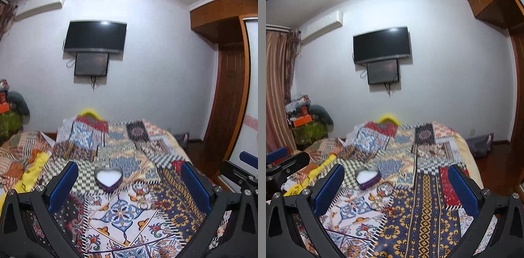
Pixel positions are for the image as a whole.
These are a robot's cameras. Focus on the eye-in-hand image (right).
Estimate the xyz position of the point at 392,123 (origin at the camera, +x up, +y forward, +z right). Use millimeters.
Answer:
(67, 1623, -41)

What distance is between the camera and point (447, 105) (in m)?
1.471

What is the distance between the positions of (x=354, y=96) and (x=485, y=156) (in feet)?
6.631

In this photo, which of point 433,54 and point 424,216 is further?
point 433,54

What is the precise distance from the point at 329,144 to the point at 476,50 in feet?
7.066

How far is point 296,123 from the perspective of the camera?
4.088 feet

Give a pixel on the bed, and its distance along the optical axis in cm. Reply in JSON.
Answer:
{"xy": [424, 218], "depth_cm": 22.2}

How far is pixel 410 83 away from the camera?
1442 mm

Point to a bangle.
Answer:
(385, 190)

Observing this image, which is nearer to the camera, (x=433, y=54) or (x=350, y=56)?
(x=433, y=54)

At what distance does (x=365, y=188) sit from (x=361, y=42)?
1621 mm

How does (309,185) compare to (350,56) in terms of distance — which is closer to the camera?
(309,185)

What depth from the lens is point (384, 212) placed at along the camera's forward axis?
255mm

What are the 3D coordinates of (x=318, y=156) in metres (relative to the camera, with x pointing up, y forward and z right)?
(-0.254, 0.976, -0.724)

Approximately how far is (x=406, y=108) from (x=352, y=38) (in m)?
1.284

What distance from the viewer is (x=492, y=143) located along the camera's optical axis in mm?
1543

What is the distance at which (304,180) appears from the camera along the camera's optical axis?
525 millimetres

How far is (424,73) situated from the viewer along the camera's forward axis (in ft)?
4.516

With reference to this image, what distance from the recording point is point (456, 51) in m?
1.203
